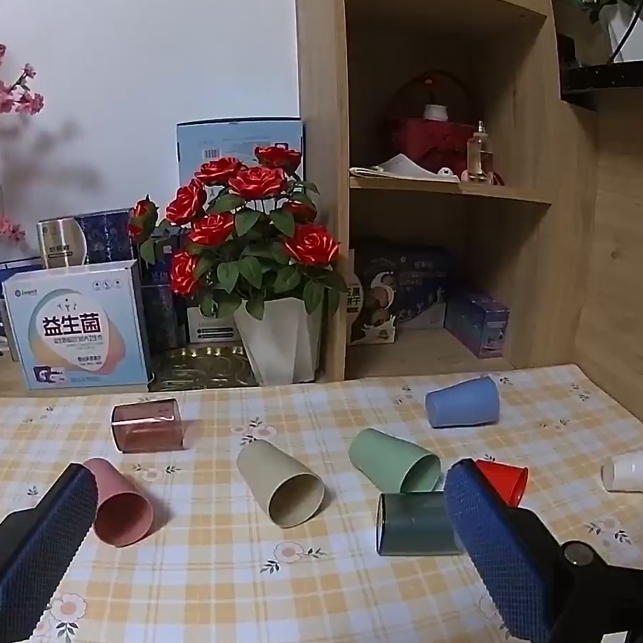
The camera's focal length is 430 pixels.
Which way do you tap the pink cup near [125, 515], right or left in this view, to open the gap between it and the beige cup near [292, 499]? left
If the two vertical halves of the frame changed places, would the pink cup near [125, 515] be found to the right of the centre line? yes
